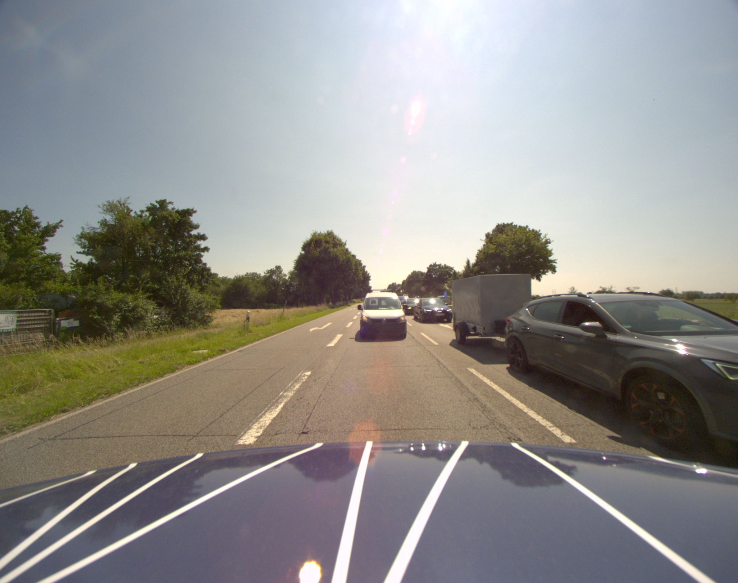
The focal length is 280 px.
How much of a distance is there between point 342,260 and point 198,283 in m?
24.5

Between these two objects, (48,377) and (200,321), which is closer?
(48,377)

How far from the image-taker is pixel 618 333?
4.40 metres

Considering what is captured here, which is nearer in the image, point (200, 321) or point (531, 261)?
point (200, 321)

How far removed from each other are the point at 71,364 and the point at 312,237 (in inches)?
1713

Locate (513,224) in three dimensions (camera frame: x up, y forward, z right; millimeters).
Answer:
(9888, 42353, 21484)

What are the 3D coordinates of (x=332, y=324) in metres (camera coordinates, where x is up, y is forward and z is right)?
(-2.07, 17.38, -2.25)

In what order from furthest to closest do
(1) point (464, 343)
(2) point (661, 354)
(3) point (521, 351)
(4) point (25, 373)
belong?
(1) point (464, 343) > (4) point (25, 373) > (3) point (521, 351) > (2) point (661, 354)

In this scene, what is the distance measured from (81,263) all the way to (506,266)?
45.1 m

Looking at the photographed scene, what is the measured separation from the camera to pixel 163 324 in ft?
61.6

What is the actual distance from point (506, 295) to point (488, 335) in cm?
120

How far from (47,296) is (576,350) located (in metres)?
27.3

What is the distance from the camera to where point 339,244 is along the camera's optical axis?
4942 cm

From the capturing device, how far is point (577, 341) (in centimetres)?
370

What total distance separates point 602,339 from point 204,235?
28998 millimetres

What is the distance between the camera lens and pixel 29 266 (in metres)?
20.4

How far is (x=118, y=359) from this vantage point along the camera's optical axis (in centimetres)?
809

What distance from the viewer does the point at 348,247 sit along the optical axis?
49683 millimetres

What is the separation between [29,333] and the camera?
1190 centimetres

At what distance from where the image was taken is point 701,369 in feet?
8.24

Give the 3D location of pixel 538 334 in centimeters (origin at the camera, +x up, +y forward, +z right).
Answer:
(-73, 466, 282)

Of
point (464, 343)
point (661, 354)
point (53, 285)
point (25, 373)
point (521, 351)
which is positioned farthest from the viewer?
point (53, 285)

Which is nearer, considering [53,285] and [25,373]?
[25,373]
